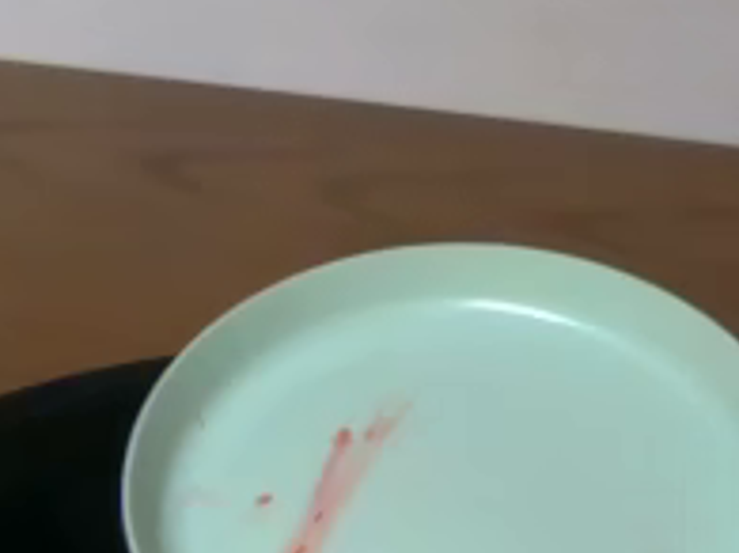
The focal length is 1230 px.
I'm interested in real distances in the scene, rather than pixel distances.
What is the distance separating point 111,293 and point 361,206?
0.414ft

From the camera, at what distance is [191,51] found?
672 millimetres

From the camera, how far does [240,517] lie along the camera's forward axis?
344 mm

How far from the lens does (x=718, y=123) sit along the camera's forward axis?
2.016ft

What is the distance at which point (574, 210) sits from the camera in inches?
21.60

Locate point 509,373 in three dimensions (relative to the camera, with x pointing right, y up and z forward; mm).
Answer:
(42, -30, 385)

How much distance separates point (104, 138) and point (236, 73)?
93 mm

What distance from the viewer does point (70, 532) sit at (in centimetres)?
34.4

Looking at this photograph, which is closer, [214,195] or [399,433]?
[399,433]

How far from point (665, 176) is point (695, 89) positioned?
5.5 centimetres

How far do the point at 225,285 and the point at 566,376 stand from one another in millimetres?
158

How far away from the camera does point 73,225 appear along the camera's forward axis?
0.530 metres

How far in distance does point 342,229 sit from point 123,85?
0.702 ft

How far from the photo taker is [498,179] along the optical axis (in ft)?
1.887

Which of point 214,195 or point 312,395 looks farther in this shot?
point 214,195

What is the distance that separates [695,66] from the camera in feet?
1.980

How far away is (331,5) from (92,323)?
25.2 centimetres

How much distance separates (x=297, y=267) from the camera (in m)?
0.498

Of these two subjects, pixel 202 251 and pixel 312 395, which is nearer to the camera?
pixel 312 395

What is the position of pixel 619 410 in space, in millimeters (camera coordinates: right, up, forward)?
(73, -40, 372)

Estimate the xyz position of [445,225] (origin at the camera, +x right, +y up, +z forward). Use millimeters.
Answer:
(31, 22, 535)
